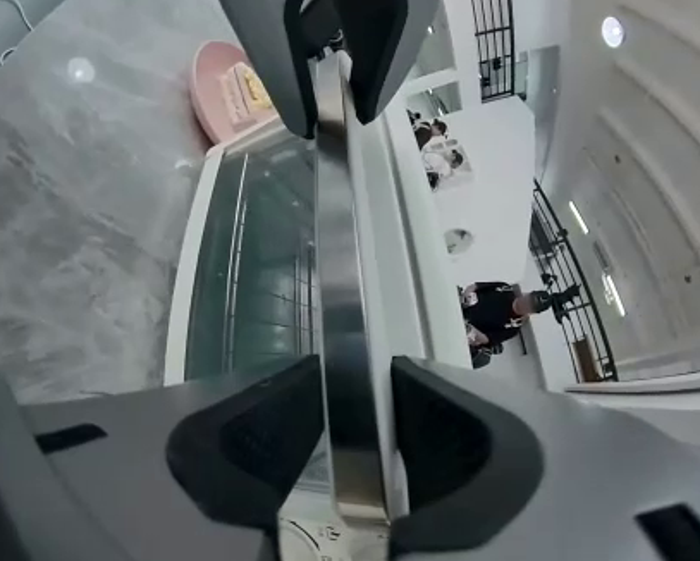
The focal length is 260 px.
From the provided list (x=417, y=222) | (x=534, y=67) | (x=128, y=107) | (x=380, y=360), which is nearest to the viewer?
(x=380, y=360)

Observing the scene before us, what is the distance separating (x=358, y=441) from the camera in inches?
3.79

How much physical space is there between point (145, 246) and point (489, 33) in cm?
554.4

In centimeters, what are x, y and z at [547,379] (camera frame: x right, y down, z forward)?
(315.3, 174.2, 359.7)

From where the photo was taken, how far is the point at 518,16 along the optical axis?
246.6 cm

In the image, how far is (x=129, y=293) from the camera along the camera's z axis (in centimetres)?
21.0

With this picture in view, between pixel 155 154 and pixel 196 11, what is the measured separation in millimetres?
317

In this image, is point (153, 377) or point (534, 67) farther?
point (534, 67)

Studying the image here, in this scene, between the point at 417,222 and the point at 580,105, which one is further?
the point at 580,105

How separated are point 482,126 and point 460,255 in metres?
2.375

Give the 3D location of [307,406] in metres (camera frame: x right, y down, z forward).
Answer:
(-0.017, 0.049, 0.099)

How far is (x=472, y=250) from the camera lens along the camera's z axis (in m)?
3.465

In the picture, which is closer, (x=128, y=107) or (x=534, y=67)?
(x=128, y=107)

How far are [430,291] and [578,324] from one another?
5.354 meters

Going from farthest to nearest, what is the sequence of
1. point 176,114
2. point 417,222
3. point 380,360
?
point 176,114 → point 417,222 → point 380,360

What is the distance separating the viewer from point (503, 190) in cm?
339.7

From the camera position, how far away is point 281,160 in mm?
282

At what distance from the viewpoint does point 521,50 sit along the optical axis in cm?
304.1

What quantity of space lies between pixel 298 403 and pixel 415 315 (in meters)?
0.083

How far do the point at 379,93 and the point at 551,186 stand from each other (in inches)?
270.91

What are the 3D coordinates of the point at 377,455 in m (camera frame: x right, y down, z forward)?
(0.010, 0.067, 0.093)

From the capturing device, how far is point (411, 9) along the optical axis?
7.9 cm

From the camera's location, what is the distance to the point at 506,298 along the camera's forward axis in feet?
6.376
